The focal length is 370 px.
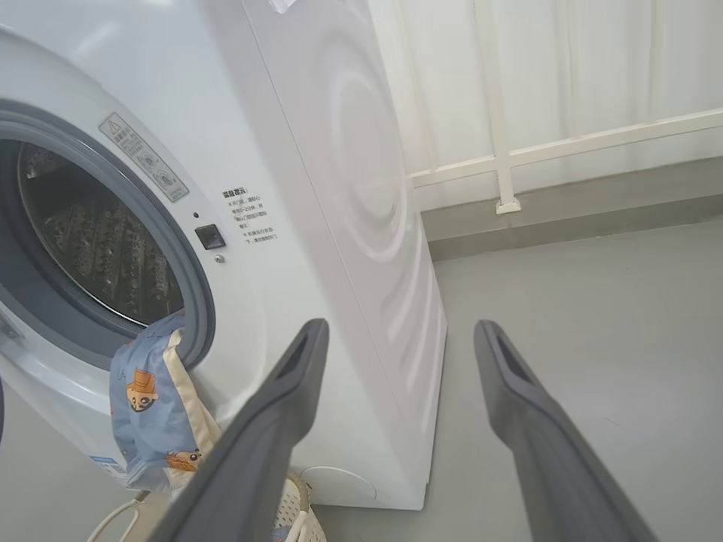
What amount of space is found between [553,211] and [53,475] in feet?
4.802

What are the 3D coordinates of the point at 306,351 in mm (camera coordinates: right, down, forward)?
(-14, 20, 94)

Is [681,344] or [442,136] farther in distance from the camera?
[442,136]

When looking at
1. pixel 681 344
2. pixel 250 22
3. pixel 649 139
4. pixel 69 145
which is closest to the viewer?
pixel 250 22

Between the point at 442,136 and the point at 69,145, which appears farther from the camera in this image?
the point at 442,136

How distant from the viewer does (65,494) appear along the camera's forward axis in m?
0.777

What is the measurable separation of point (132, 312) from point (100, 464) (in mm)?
308

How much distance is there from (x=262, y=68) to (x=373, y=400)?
324 millimetres

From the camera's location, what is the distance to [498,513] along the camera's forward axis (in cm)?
47.1

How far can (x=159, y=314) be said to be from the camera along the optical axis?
0.649m

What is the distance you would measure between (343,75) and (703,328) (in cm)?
75.7

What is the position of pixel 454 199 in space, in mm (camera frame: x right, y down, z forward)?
(327, -250, 1296)

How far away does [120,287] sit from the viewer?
662 millimetres

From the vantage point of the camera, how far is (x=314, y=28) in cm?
39.4

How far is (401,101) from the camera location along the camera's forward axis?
1.151m

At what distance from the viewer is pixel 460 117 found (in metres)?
1.142

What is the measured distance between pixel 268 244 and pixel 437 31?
3.322 ft

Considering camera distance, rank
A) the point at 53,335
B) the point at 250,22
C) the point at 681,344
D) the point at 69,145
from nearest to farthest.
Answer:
the point at 250,22 → the point at 69,145 → the point at 53,335 → the point at 681,344

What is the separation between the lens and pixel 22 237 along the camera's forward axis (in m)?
0.523

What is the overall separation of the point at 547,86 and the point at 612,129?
0.758 feet

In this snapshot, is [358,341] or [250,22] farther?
[358,341]

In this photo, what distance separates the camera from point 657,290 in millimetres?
751

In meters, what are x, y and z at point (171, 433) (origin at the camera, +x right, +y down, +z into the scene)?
(-0.228, 0.197, 0.447)
